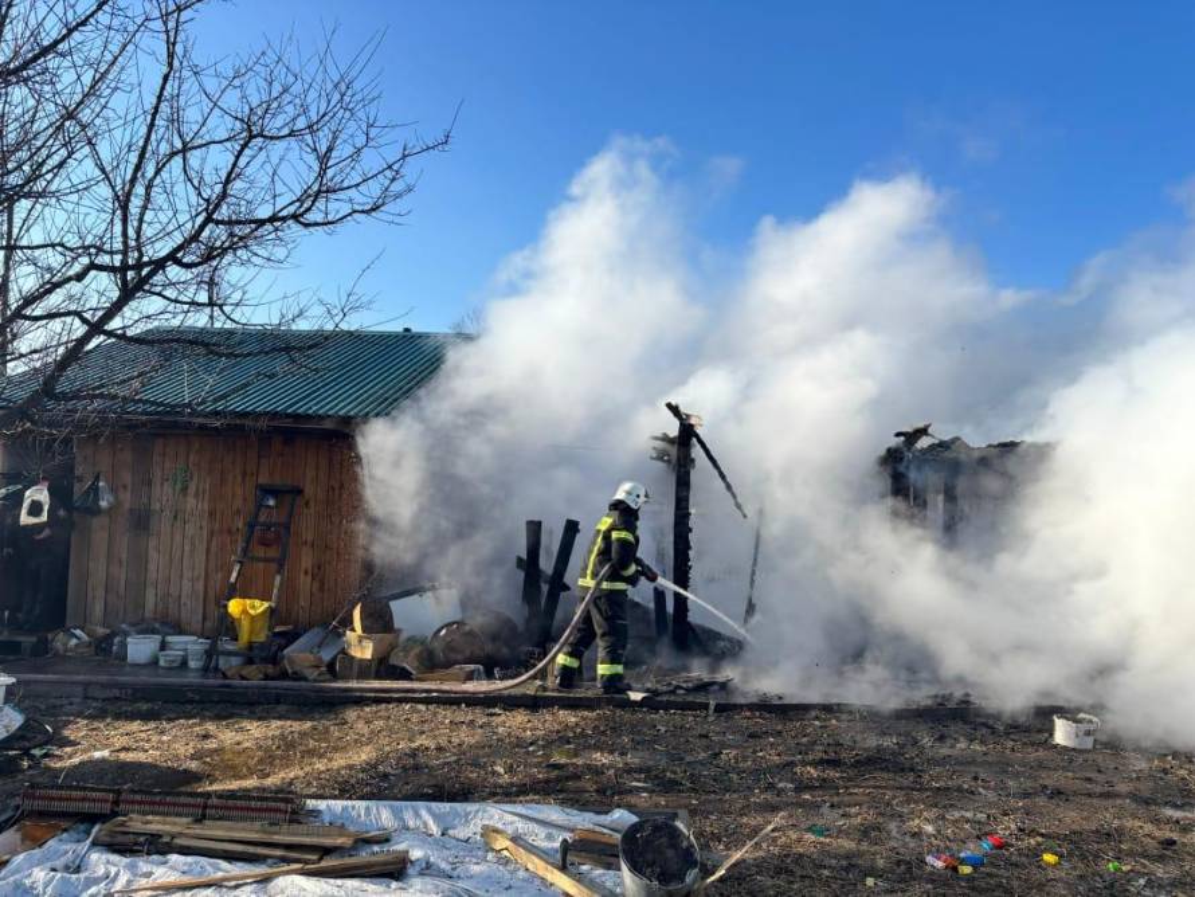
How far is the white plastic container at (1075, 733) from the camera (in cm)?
680.9
